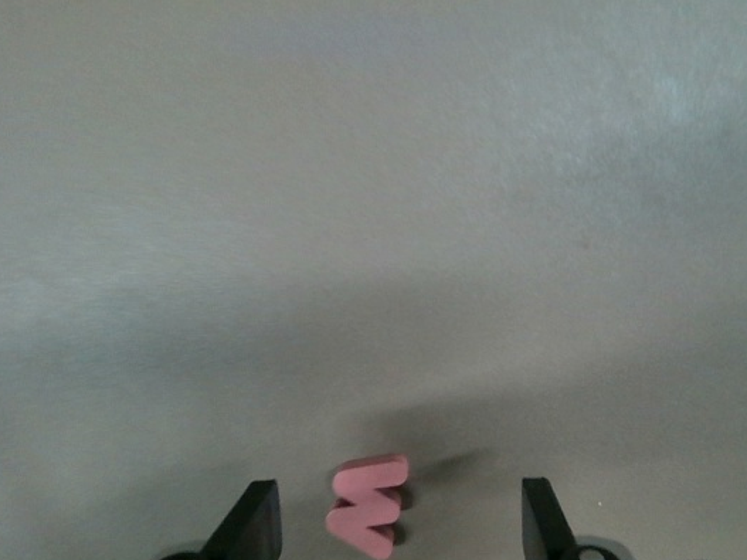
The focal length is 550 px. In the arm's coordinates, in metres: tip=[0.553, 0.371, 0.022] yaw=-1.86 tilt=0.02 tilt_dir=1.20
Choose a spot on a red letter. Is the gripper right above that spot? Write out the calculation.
Red letter: at (367, 506)
Going straight down, the gripper lands at: (405, 465)
Gap right in the picture ≈ -0.013 m
Gap up in the picture ≈ -0.015 m
Picture right, in the arm's axes = (cos(yaw), sin(yaw)) = (cos(-1.86), sin(-1.86)) = (-0.285, -0.958)
Picture up, in the arm's axes = (-sin(yaw), cos(yaw)) = (0.958, -0.285)
Move = gap right × picture right + gap up × picture up = -0.013 × (-0.285, -0.958) + (-0.015) × (0.958, -0.285) = (-0.011, 0.017) m
Goal = tip + move = (0.553, 0.371) + (-0.011, 0.017) = (0.542, 0.388) m
Distance to move = √((-0.011)² + 0.017²) = 0.02025 m
Lined up (within 0.02 m)? 0.02025 ≥ 0.02, so no
